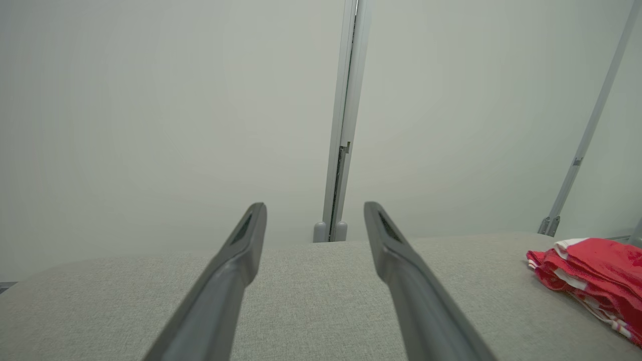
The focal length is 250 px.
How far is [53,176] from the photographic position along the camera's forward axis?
58.5 cm

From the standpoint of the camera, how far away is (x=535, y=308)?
0.325 meters

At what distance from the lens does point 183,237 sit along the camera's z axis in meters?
0.722

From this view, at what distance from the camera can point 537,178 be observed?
93.8cm

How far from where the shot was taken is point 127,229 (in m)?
0.677

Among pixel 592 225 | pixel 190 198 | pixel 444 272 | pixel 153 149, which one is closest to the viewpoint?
pixel 444 272

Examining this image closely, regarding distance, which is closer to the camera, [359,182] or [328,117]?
[328,117]

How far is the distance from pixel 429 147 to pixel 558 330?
58.7 centimetres

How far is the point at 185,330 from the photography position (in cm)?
5.6

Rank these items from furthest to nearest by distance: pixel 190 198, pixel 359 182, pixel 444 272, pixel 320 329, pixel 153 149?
pixel 359 182 > pixel 190 198 > pixel 153 149 > pixel 444 272 > pixel 320 329

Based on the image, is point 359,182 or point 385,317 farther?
point 359,182

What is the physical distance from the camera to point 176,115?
1.961ft

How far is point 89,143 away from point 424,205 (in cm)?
98.7

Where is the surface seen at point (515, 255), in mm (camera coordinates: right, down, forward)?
(371, 124, 461)

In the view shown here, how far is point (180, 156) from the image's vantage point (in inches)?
25.01

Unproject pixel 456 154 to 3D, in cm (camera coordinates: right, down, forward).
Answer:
(44.6, -12.5, 81.5)

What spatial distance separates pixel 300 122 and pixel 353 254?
0.401m

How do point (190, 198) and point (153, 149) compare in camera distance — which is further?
point (190, 198)

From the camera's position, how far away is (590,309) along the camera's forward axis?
328mm

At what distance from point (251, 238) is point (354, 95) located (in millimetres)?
662

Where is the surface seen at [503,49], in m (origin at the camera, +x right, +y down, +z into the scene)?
(0.548, -0.429, 0.720)

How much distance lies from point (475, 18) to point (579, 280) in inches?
27.75

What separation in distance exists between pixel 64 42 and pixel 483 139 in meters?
1.153
